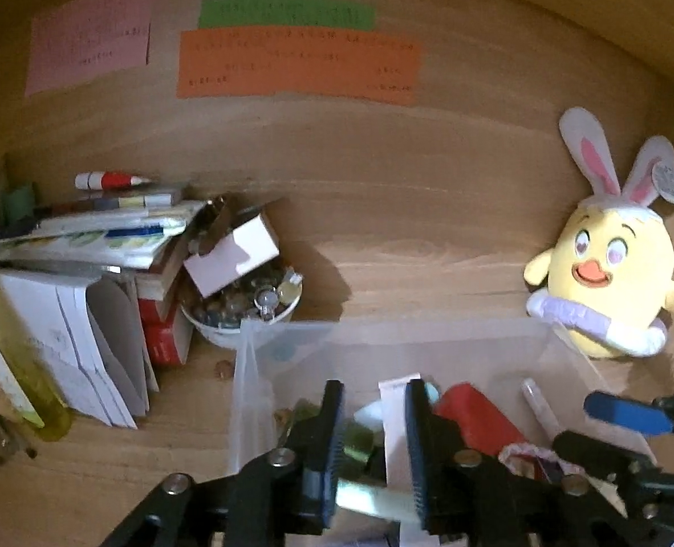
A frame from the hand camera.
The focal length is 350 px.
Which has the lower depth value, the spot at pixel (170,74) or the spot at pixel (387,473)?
the spot at pixel (387,473)
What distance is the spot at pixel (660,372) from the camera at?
27.7 centimeters
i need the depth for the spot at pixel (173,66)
23.9 centimeters
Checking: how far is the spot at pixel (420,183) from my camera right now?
32.9 centimeters
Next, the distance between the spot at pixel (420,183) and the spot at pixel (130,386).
31.1 centimeters
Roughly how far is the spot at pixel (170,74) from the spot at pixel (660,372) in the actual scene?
61.0 centimeters
